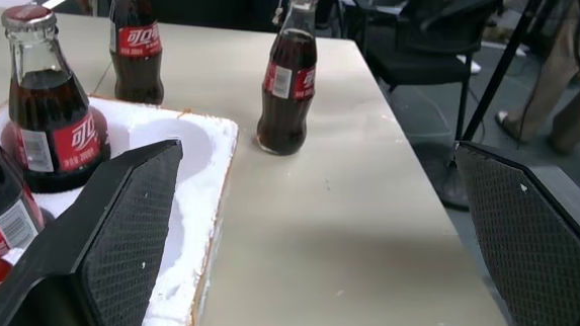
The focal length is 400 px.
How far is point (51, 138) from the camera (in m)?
0.256
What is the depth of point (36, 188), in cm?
26.5
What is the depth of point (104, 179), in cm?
7.3
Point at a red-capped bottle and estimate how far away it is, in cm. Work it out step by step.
Pixel: (288, 81)
Endpoints: (268, 66), (314, 75)
Size in the image = √((314 - 268)² + (75 - 66)²) = 47 px
Actual size ≈ 4.7 cm
Depth = focal length × actual size / size in the image = 400 × 4.7 / 47 = 40.0 cm
